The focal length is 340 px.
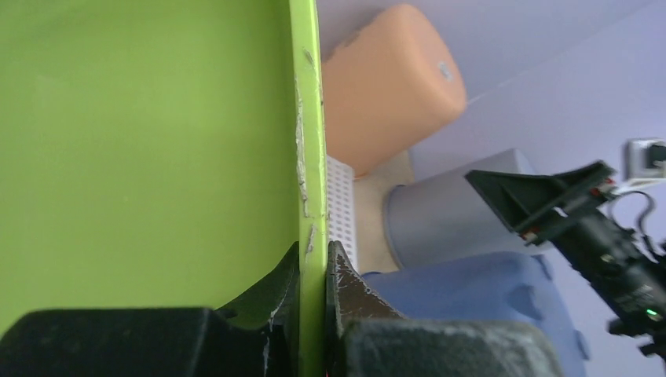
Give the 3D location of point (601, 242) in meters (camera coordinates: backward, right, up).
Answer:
(-0.321, 0.254, -0.048)

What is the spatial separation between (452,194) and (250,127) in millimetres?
537

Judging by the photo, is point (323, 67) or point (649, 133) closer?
point (323, 67)

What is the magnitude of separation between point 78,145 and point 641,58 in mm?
906

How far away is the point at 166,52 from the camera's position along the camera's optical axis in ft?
0.62

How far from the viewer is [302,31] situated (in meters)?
0.12

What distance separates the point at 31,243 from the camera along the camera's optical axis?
0.18 metres

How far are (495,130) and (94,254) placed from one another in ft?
2.77

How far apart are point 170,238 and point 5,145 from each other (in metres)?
0.10

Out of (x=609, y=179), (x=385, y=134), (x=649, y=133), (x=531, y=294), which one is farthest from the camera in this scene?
(x=649, y=133)

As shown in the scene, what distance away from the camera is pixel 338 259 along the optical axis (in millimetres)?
121

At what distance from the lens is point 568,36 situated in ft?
2.33

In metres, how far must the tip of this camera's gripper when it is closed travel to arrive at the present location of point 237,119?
0.08

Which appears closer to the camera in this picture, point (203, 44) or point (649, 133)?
point (203, 44)

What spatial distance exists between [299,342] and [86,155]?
17.7cm

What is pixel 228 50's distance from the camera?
7.18 inches

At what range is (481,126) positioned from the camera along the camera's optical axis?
84.9cm

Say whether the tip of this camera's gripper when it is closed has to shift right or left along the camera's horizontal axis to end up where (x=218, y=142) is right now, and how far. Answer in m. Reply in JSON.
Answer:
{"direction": "left", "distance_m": 0.057}

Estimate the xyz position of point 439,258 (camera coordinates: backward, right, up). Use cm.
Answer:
(-66.0, 19.9, -13.0)

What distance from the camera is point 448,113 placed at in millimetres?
521

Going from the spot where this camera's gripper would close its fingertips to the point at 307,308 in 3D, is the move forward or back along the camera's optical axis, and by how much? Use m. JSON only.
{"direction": "back", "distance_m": 0.047}

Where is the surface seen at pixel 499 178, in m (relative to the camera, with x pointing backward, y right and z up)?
(-0.351, 0.169, 0.014)

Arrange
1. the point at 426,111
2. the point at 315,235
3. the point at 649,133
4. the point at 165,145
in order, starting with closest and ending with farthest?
1. the point at 315,235
2. the point at 165,145
3. the point at 426,111
4. the point at 649,133

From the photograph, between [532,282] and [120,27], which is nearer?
[120,27]

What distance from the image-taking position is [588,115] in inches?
27.43

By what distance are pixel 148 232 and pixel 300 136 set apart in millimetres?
119

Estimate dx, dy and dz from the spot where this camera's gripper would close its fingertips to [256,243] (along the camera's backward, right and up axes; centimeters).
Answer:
(-2.5, -3.4, -0.2)
